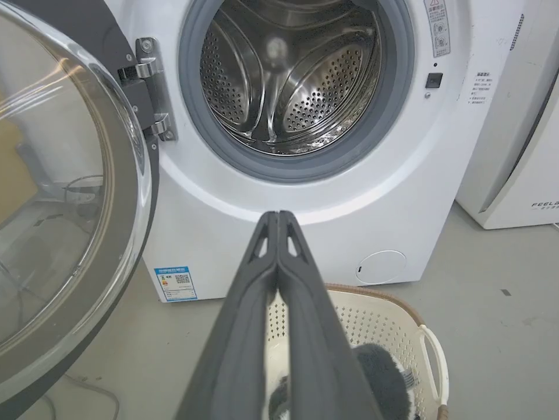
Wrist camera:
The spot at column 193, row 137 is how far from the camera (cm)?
About 45 centimeters.

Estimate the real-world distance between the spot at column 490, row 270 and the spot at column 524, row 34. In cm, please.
About 59 centimeters.

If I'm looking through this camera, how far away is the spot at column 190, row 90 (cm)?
About 41 centimeters.

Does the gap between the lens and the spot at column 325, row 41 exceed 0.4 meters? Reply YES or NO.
YES.

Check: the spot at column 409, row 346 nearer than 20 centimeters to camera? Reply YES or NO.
NO.

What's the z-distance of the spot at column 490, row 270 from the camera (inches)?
About 29 inches.

